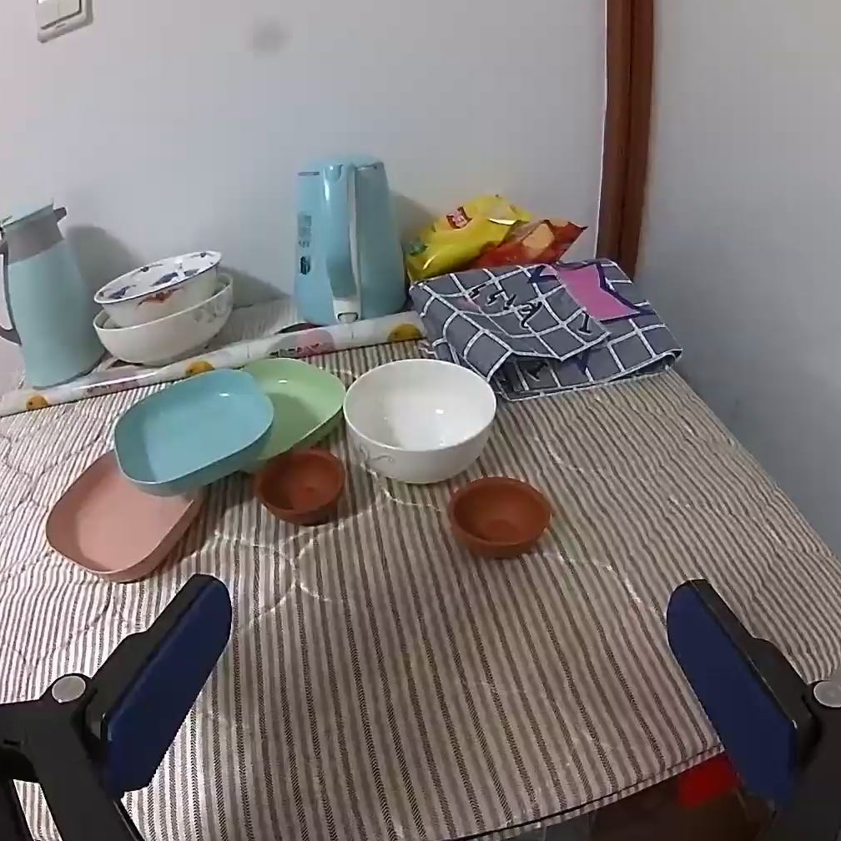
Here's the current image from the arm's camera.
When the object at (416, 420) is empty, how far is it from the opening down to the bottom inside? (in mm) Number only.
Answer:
48
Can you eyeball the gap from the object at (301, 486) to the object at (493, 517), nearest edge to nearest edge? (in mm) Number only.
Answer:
83
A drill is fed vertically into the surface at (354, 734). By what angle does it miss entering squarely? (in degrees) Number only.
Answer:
0
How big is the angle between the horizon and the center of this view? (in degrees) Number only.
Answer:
38
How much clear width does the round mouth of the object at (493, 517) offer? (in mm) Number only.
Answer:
63
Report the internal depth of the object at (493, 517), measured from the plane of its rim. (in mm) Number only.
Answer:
22
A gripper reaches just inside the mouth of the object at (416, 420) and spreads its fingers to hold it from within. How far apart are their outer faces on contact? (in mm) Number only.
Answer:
116
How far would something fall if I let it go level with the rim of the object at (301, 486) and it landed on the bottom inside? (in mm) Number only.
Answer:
19
